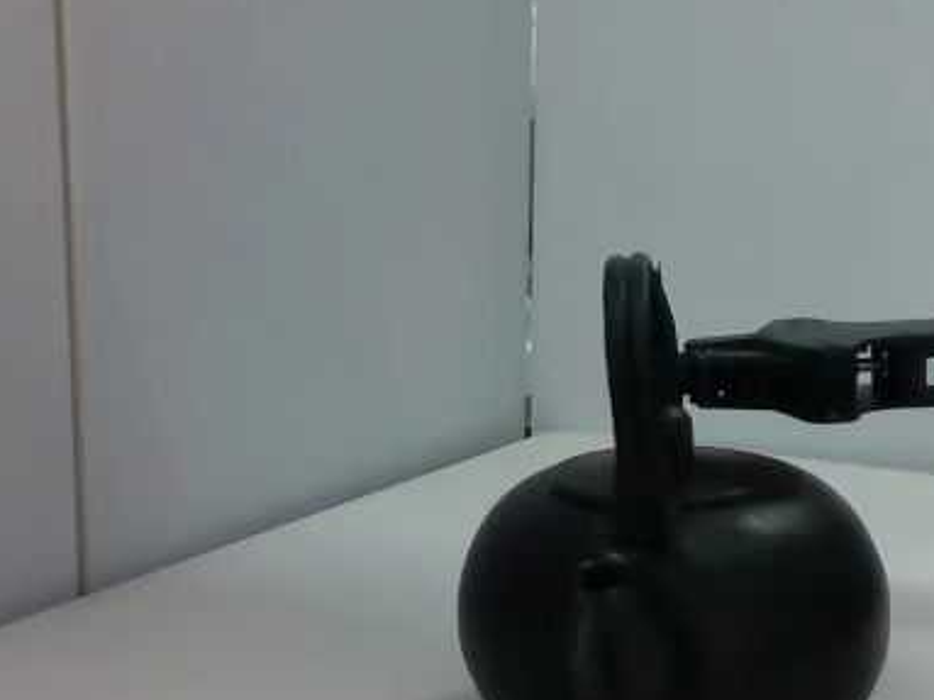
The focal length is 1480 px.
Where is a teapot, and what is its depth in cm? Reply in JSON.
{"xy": [674, 610], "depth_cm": 40.5}
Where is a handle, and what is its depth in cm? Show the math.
Location: (635, 342)
Edge pixels: (611, 401), (681, 396)
Size in the image = sqrt((681 - 611)^2 + (401 - 396)^2) = 70 px
Actual size: about 2.0 cm
Distance = focal length * actual size / size in the image = 1480 * 2.0 / 70 = 42.3 cm
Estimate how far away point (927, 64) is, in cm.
83.9
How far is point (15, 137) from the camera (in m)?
0.59
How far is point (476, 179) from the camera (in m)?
0.90
